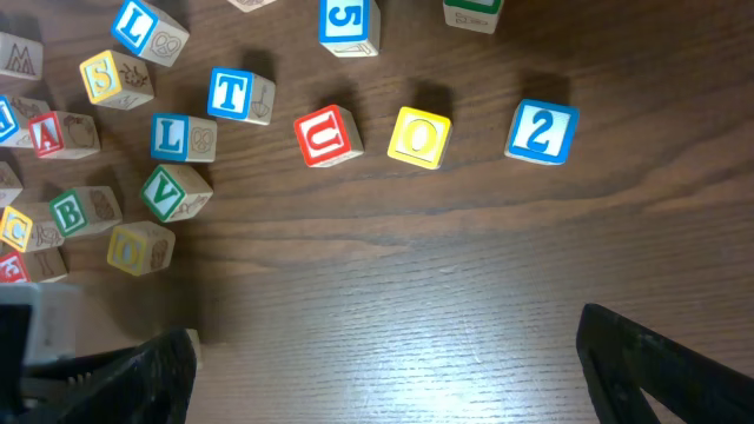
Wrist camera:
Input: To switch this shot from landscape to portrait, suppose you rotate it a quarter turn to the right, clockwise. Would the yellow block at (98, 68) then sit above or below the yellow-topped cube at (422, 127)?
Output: above
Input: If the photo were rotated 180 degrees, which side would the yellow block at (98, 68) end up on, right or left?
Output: right
